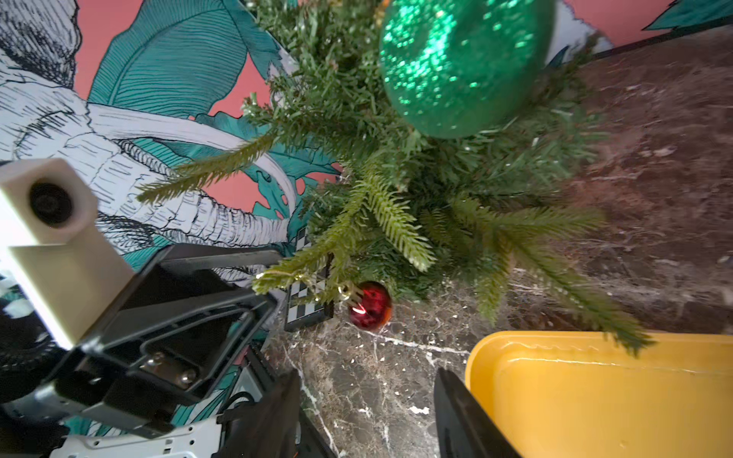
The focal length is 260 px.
Gripper needs to go left or right to reach the glittery green ball near [464, 51]? Answer in a sentence. -> The answer is right.
how about the yellow tray near [573, 399], up or down from the gripper axis in the gripper cam? Tell me briefly. -> Down.
In camera terms, does the TCP go up or down to point at the glittery green ball near [464, 51]? Answer in a sentence. -> Shift up, then it points at the glittery green ball near [464, 51].
Measured only along the gripper's pointing direction, how far away from the fingertips is the yellow tray near [573, 399]? A rough figure will do. Answer in a sentence. -> That'd be 11 centimetres.
Compute the depth of the glittery green ball near [464, 51] in camera coordinates. A rough figure will do. Tell me briefly. -> Close to 8 centimetres.
How far do I shift left or right to line up with the yellow tray near [573, 399]? A rough figure will do. Tell me briefly. -> Roughly 22 centimetres right for the yellow tray near [573, 399].
